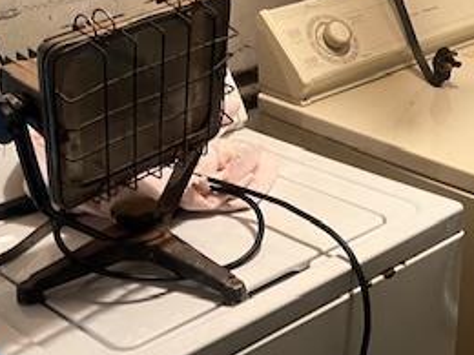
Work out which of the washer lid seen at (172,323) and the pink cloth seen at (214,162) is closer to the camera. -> The washer lid
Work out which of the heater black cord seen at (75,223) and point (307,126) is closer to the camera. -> The heater black cord seen at (75,223)
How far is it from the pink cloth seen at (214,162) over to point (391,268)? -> 1.2 feet
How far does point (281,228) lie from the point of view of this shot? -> 6.7 feet
